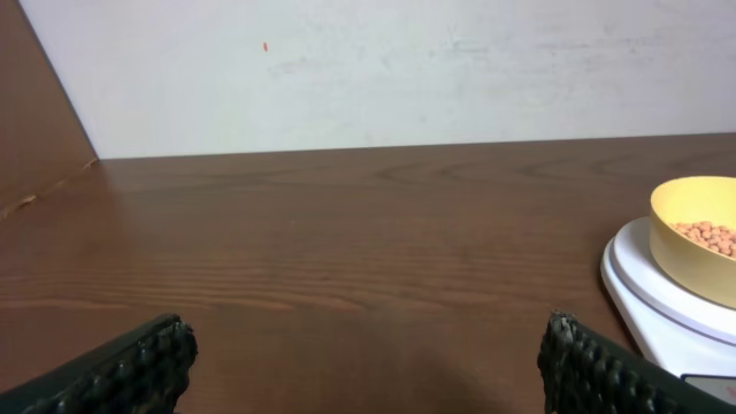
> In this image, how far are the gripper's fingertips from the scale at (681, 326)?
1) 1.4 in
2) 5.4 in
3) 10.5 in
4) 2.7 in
3
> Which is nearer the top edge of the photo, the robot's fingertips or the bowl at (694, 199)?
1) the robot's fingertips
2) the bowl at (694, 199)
2
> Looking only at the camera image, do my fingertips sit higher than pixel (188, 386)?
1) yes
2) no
1
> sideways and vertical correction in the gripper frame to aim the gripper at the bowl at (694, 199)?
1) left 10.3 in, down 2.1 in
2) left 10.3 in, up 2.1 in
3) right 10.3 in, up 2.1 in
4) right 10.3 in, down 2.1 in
4
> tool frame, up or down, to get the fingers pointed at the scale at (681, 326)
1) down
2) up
1
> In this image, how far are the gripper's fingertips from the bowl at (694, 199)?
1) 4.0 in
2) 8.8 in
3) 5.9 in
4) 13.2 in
4
